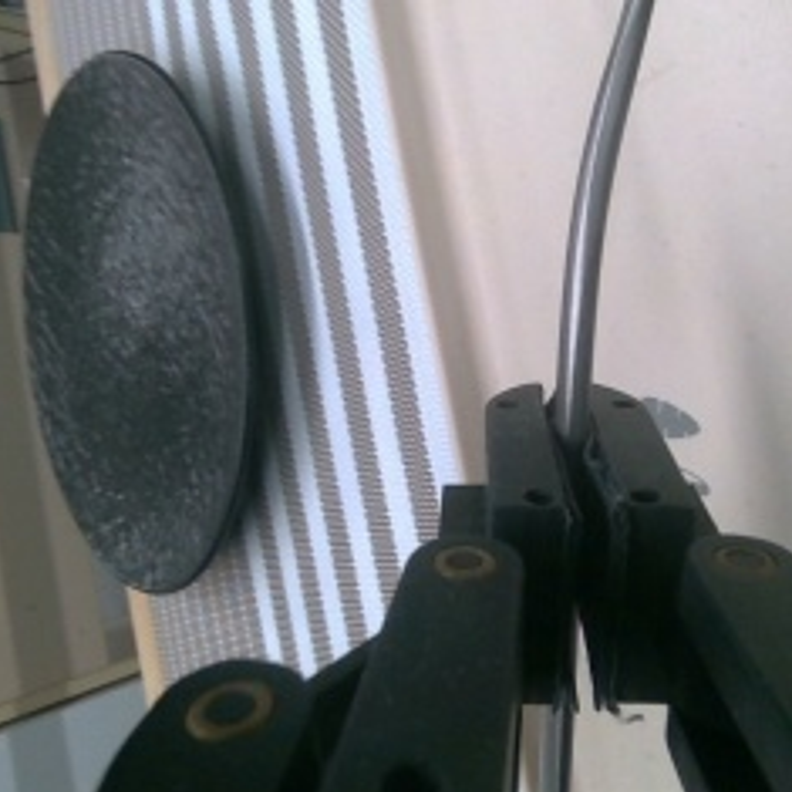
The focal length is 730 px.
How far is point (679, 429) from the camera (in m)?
0.15
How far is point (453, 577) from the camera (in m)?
0.07
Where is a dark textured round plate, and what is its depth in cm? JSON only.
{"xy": [136, 325], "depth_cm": 30.6}
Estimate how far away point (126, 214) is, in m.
0.30
